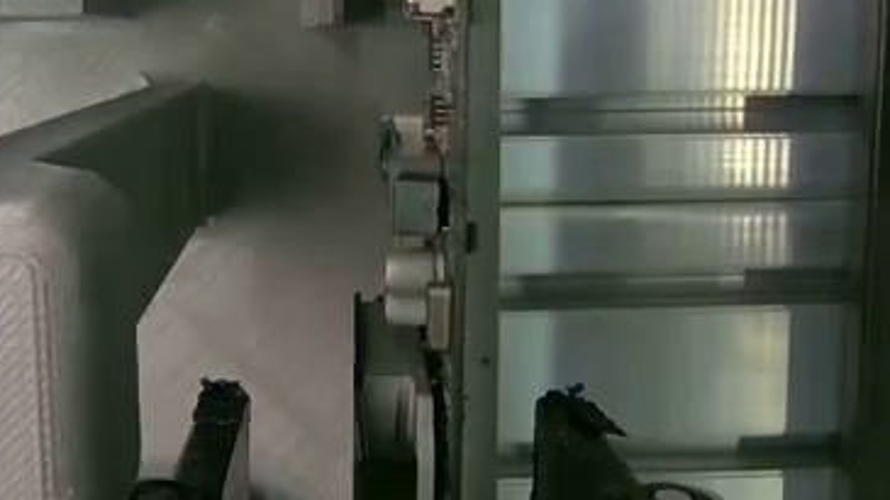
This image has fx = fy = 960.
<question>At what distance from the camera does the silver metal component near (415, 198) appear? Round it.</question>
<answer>approx. 5 inches</answer>
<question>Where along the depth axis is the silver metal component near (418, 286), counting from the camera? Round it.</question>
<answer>approx. 5 inches</answer>
